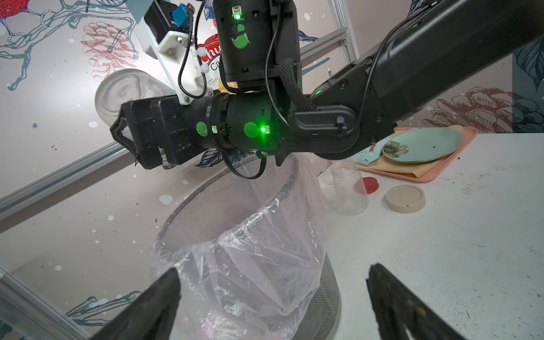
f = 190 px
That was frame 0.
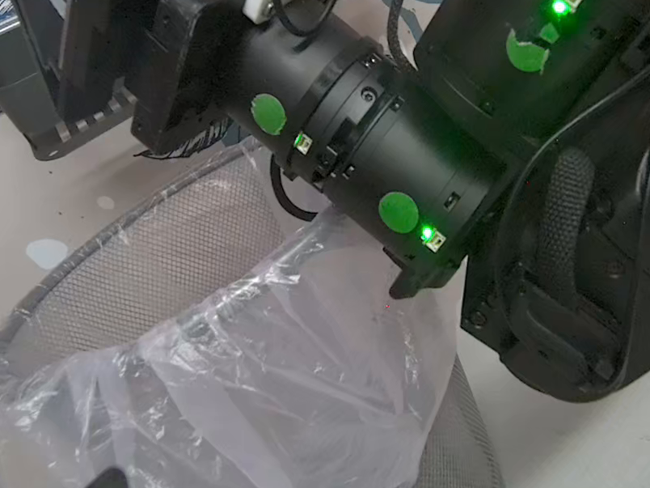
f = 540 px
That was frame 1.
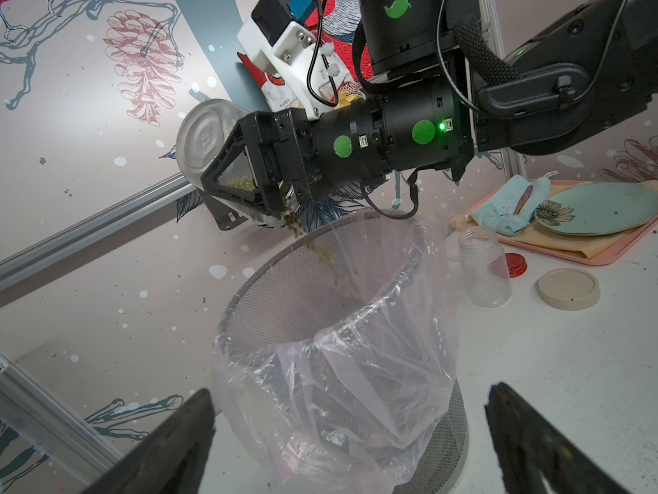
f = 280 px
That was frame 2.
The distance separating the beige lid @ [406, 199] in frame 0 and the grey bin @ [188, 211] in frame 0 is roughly 492 mm.
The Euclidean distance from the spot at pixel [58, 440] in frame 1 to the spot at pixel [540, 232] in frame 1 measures 168 mm.
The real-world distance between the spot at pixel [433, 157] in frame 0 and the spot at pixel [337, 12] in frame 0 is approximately 613 mm.
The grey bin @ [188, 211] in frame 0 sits 351 mm from the camera.
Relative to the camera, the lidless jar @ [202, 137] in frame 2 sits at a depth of 254 mm.
